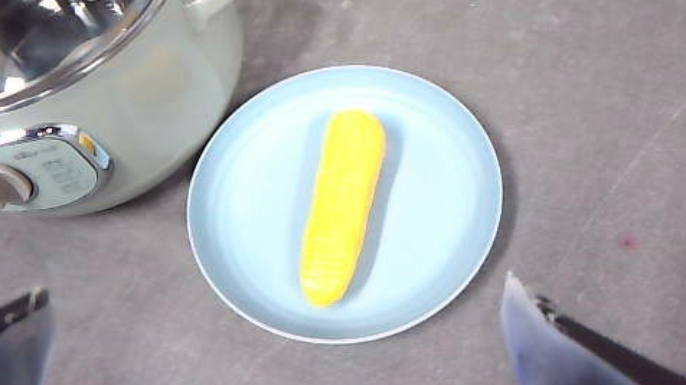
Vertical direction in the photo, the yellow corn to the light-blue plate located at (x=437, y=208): down.
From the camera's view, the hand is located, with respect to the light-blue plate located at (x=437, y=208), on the left.
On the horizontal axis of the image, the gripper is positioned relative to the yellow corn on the left.
